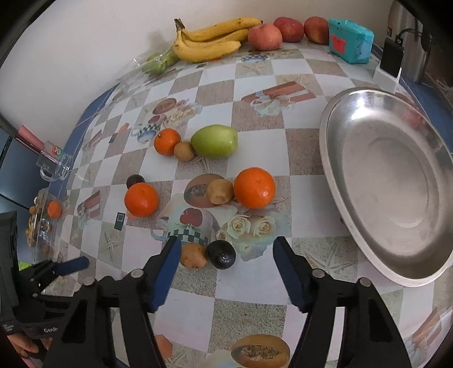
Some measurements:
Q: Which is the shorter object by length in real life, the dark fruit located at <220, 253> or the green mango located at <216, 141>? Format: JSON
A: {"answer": "dark fruit"}
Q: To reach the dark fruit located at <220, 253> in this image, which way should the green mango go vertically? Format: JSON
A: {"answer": "down"}
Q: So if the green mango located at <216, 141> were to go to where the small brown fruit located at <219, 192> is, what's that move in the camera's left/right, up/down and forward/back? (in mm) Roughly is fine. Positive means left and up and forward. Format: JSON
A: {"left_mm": -4, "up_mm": -51, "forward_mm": -8}
